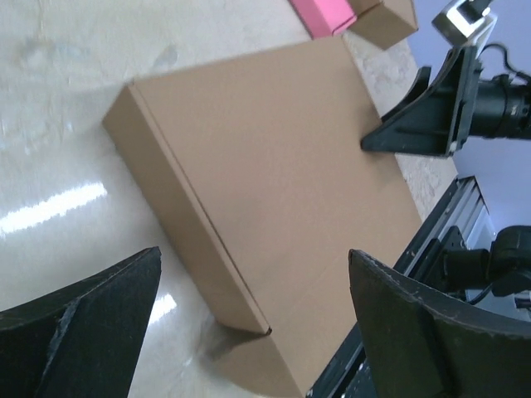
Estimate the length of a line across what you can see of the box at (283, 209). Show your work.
Actual span ≈ 23.6 cm
Edges: (215, 63), (344, 338)
Span in pixels = √((344 − 215)² + (338 − 63)²) = 304 px
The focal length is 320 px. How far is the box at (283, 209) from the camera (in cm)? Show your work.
Depth = focal length × actual span ÷ span in pixels = 320 × 23.6 ÷ 304 = 24.8 cm
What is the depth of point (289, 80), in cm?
28.2
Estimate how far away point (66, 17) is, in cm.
23.1
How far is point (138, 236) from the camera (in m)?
0.235
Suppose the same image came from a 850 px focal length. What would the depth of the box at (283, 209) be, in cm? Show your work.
Depth = focal length × actual span ÷ span in pixels = 850 × 23.6 ÷ 304 = 66.0 cm
